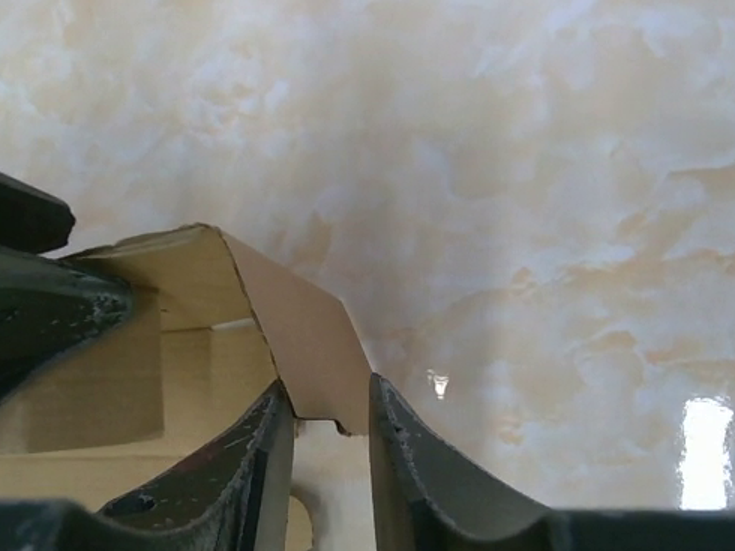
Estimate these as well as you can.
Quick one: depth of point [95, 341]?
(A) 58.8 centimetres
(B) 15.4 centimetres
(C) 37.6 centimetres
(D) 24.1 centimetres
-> B
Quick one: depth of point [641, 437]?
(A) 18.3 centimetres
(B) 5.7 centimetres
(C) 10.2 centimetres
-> A
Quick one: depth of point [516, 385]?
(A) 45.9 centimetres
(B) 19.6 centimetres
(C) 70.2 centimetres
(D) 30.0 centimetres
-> B
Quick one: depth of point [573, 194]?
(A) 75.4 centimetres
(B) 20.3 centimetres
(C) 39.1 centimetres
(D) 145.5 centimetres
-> B
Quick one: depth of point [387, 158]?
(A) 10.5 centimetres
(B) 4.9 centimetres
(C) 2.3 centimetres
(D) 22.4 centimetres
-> D
